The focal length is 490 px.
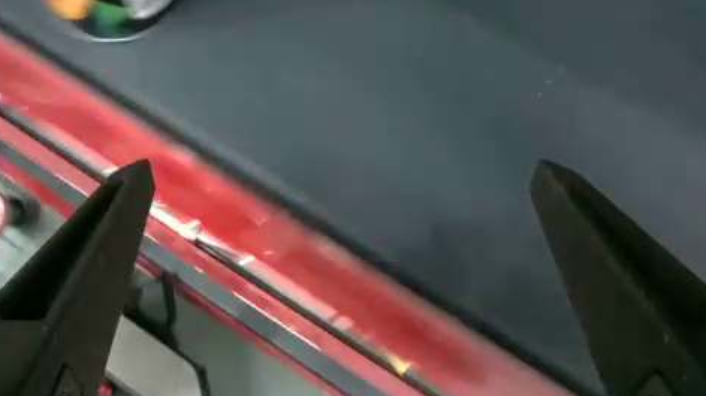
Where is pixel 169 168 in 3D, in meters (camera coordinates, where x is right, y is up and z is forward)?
(-0.081, 0.013, 0.211)

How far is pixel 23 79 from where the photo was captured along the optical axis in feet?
0.71

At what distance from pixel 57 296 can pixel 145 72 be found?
0.17 meters

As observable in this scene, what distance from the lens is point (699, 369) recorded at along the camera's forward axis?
75 millimetres

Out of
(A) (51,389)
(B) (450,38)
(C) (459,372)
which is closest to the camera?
(A) (51,389)

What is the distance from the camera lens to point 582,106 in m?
0.25

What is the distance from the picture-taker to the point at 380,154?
226mm

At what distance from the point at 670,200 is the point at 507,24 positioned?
0.372 feet

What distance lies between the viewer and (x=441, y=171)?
0.746 feet

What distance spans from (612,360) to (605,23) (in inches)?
8.89

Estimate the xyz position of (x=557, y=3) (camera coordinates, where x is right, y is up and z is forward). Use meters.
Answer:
(0.107, 0.102, 0.270)

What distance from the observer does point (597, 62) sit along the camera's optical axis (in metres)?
0.26

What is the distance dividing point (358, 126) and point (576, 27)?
13.1cm

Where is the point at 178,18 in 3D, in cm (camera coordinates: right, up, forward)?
(-8.6, 8.8, 23.5)

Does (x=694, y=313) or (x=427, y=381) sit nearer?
(x=694, y=313)

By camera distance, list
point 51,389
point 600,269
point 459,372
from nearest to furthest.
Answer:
point 51,389 < point 600,269 < point 459,372

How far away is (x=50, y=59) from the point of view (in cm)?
22.2

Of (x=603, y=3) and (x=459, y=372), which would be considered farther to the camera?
(x=603, y=3)

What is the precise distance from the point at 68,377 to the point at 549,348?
185 millimetres

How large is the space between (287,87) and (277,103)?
0.01 m

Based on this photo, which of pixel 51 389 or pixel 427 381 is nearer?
pixel 51 389

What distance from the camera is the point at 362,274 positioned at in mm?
209

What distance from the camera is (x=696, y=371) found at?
0.249 ft
